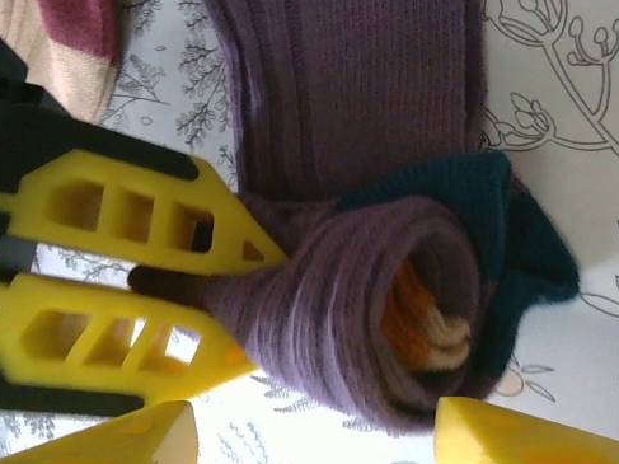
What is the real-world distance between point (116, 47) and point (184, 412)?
0.15 meters

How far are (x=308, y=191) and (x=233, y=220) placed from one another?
3.2cm

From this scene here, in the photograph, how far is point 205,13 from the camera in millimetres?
164

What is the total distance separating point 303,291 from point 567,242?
0.06 meters

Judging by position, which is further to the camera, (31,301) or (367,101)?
(367,101)

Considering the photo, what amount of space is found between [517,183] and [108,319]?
9.6cm

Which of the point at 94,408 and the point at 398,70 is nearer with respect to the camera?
the point at 94,408

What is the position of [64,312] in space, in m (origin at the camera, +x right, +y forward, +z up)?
(-0.050, 0.101, -0.016)

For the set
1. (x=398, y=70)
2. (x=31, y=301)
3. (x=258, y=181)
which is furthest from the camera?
(x=258, y=181)

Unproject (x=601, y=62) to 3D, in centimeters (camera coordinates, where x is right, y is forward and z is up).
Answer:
(6.1, 10.2, 3.5)

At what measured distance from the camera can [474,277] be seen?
101 millimetres

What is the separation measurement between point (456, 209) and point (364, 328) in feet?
0.12

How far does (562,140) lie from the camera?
10.8 centimetres

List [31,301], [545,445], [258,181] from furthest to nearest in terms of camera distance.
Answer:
1. [258,181]
2. [31,301]
3. [545,445]

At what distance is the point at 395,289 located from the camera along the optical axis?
0.10 metres

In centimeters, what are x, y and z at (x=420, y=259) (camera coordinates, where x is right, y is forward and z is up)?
(2.2, 10.1, -0.6)

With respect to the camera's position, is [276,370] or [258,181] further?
[258,181]

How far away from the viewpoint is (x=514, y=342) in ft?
0.36

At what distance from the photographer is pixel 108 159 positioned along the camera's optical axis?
0.339ft

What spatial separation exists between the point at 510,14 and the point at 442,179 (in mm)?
41

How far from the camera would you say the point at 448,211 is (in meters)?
0.10

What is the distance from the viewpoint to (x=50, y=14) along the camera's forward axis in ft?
0.58

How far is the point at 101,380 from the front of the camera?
0.332ft
